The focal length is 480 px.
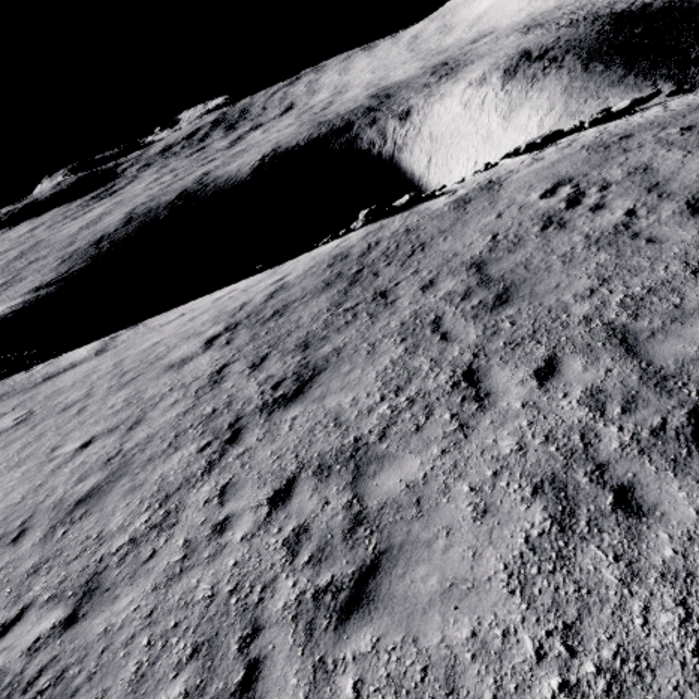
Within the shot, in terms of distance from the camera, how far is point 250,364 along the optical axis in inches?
413

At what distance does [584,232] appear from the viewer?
10.1 meters

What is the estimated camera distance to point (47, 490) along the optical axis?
29.8ft

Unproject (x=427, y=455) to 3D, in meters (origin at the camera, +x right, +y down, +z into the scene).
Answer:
(1.00, 1.38, 6.45)

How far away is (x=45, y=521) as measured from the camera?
8216 millimetres

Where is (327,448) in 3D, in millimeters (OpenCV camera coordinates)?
(-364, 1466, 7261)

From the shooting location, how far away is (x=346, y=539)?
579 centimetres

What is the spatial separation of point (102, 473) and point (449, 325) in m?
7.07

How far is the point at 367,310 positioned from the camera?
1066cm

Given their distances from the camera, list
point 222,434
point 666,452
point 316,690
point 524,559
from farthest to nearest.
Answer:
1. point 222,434
2. point 666,452
3. point 524,559
4. point 316,690

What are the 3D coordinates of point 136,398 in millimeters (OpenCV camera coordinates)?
(-5068, 1152, 11102)

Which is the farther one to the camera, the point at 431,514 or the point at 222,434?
the point at 222,434

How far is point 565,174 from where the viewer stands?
13376 millimetres

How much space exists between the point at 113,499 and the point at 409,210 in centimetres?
1357

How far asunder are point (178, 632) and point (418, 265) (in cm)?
893

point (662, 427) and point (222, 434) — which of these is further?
point (222, 434)

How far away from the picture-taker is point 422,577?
16.7 ft

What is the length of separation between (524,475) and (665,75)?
7082 centimetres

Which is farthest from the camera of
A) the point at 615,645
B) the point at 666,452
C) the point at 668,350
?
the point at 668,350

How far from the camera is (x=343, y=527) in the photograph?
5944mm

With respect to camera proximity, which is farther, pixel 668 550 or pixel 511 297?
pixel 511 297

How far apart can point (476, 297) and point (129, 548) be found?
7333mm

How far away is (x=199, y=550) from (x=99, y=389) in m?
7.75
